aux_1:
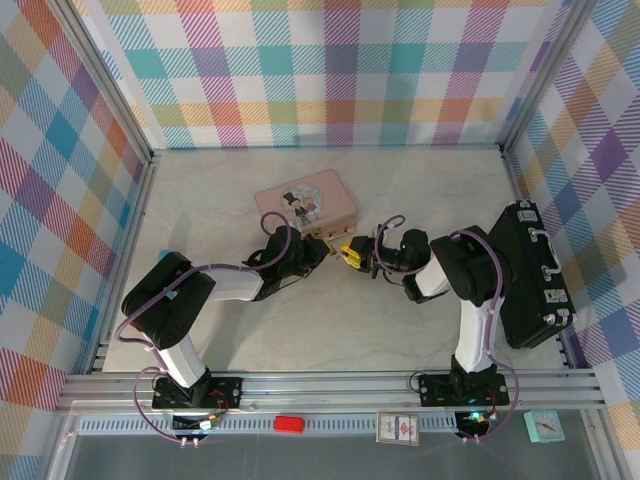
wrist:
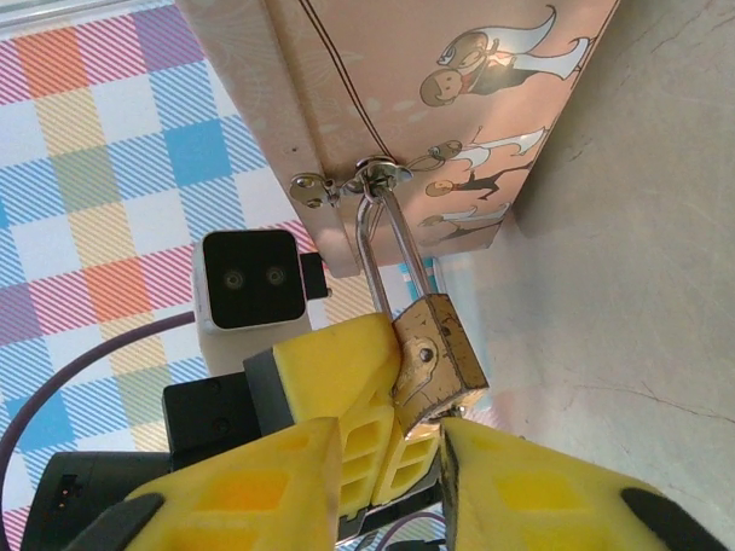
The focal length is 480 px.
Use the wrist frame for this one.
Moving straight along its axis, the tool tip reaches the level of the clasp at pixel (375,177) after 0.074 m.
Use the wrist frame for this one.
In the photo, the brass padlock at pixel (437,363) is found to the right of the gripper.
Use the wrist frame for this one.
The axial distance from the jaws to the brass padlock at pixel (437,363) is 0.020 m.
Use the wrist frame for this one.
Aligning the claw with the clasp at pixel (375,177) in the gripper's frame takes 0.004 m to the left and 0.032 m up.
